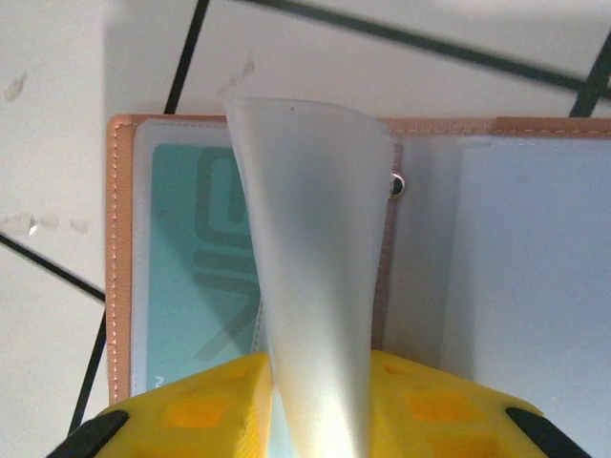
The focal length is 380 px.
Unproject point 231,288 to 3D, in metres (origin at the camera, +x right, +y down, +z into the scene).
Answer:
(-0.020, 0.015, 0.104)

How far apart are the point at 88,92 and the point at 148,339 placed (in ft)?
0.26

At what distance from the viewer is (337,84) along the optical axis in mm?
96

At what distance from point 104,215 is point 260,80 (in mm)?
66

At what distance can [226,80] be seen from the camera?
0.343ft

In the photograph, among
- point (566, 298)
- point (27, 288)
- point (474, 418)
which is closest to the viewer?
point (474, 418)

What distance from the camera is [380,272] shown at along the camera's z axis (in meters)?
0.09

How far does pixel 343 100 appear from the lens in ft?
0.31

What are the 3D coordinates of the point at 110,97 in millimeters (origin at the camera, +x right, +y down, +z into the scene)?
(-61, -42, 117)

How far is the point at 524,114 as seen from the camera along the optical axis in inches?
3.30

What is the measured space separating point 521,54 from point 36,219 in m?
0.15

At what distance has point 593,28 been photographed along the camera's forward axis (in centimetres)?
7.9

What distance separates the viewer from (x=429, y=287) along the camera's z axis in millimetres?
91

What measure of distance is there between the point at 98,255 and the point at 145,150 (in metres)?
0.04

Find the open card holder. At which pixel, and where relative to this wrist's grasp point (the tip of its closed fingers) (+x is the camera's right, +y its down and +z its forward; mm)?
(116, 258), offset (-60, -27, 23)

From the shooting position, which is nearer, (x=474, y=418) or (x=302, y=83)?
(x=474, y=418)

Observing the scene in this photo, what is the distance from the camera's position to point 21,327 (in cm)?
13.4

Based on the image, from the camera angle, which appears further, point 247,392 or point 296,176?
point 296,176
